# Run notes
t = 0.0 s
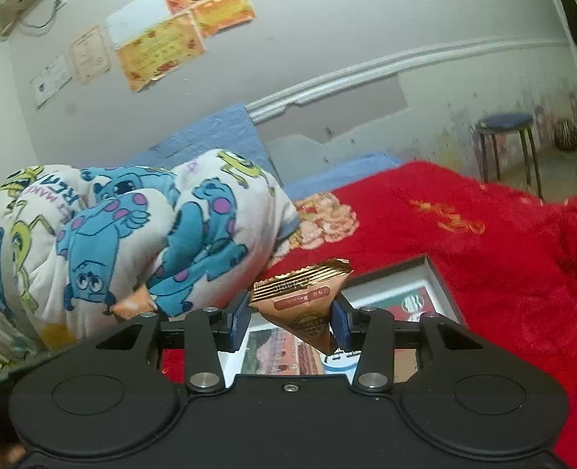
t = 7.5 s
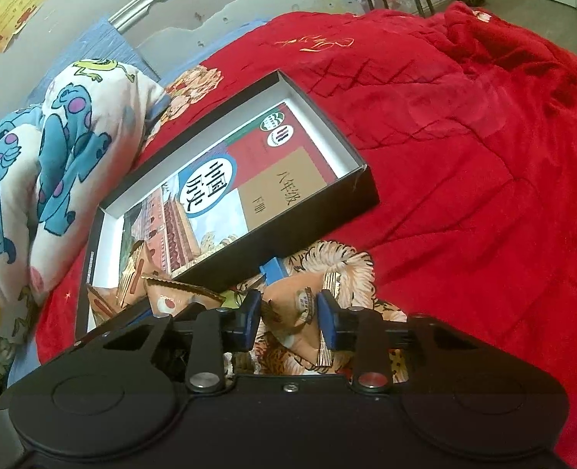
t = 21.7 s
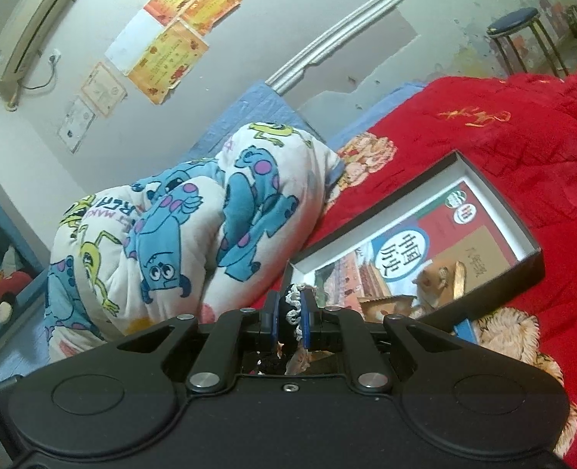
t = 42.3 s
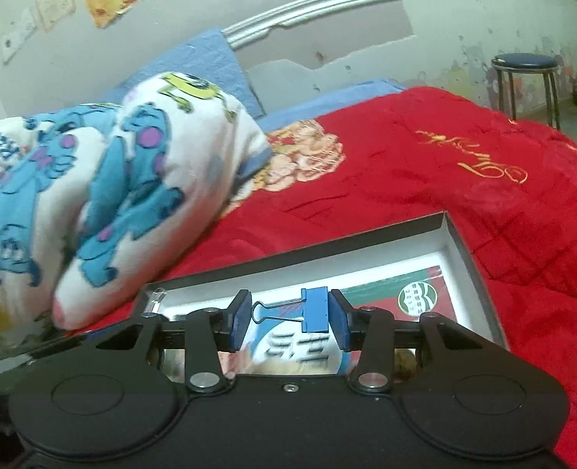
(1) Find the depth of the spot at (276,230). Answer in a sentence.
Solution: The z-distance from the camera to the spot at (276,230) is 34.5cm.
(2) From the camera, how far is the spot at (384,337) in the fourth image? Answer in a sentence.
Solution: Seen from the camera, the spot at (384,337) in the fourth image lies at a depth of 7.5cm.
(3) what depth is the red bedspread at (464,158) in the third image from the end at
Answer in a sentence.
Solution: The red bedspread at (464,158) in the third image from the end lies at roughly 16.8cm from the camera.
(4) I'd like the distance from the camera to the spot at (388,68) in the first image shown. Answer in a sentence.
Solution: The depth of the spot at (388,68) in the first image shown is 111.7cm.
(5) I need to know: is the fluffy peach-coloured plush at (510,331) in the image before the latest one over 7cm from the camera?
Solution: yes
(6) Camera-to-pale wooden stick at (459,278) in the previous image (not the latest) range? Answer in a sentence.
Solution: Measured from the camera, the pale wooden stick at (459,278) in the previous image (not the latest) is 23.6cm away.
